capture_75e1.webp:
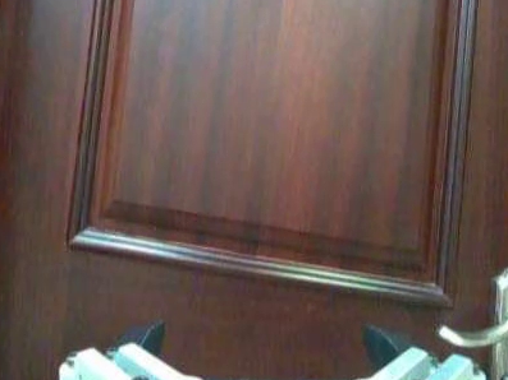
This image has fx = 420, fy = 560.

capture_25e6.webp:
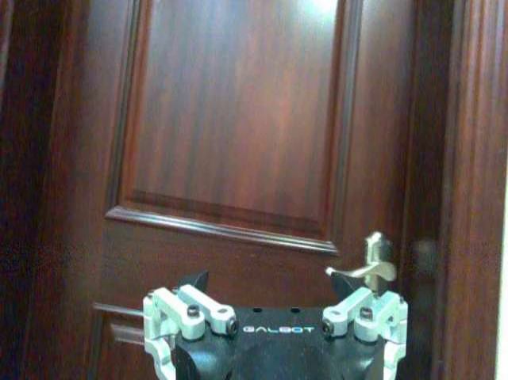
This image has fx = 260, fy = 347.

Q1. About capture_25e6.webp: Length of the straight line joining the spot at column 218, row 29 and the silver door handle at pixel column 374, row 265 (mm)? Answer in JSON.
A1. {"result_mm": 418}

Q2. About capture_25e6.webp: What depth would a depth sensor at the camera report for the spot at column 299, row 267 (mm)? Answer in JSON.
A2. {"result_mm": 460}

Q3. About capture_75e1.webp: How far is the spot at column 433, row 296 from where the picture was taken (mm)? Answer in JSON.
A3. {"result_mm": 460}

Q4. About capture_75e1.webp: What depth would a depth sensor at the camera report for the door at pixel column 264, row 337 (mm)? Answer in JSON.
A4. {"result_mm": 453}

